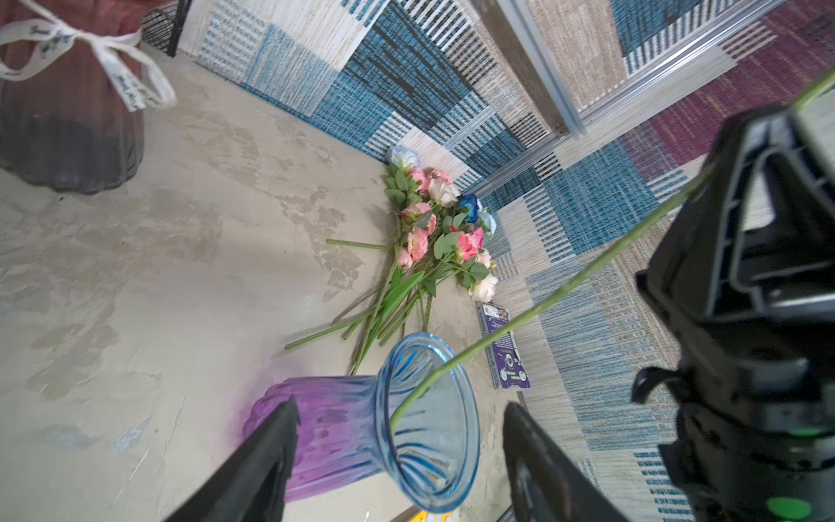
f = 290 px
If you pan a magnifier downward starting at the photo's top edge, which of the reddish vase @ (71, 133) or the white ribbon @ (65, 37) does it pass over first? The white ribbon
If the camera pans right, does the white ribbon @ (65, 37) leave the frame earlier or later than whatever is at the centre right now? Earlier
If the items were listed from top to bottom as they appear in the image, would the white ribbon @ (65, 37) come before the reddish vase @ (71, 133)? Yes
